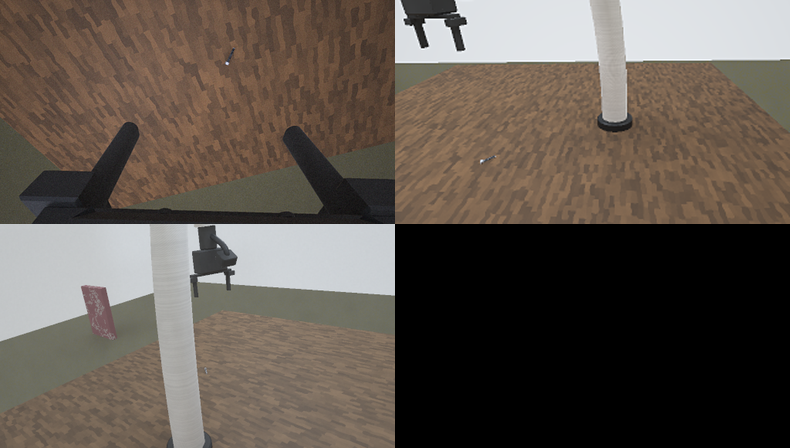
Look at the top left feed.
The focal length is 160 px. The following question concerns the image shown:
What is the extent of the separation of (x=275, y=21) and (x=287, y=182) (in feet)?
6.798

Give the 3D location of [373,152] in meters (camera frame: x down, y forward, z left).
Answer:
(0.404, 1.649, -1.768)

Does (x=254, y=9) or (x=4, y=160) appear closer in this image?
(x=254, y=9)

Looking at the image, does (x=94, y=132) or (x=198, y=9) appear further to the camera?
(x=94, y=132)

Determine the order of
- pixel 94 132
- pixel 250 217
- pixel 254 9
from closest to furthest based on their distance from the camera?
pixel 250 217 → pixel 254 9 → pixel 94 132

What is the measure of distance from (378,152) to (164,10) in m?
2.403

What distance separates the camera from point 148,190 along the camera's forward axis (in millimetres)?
496

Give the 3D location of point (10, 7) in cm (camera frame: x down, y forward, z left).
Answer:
(-17.1, 26.7, 30.5)

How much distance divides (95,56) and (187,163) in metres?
0.318

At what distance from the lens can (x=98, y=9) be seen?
26.8 centimetres

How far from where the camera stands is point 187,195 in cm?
201.1

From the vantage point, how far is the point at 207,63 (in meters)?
0.309

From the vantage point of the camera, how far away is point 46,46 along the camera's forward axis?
0.972 feet

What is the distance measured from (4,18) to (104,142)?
28.3cm

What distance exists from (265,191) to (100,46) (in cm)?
220.6

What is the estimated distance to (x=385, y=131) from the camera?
1.262 ft

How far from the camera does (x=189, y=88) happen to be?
1.099 ft

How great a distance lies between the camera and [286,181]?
1.876 m

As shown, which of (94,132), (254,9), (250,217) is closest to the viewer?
(250,217)

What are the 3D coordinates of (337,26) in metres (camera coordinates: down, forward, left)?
(-0.144, 0.279, -0.237)

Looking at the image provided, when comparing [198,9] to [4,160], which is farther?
[4,160]

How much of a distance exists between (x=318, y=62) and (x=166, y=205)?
2329 millimetres

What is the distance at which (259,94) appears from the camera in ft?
1.116
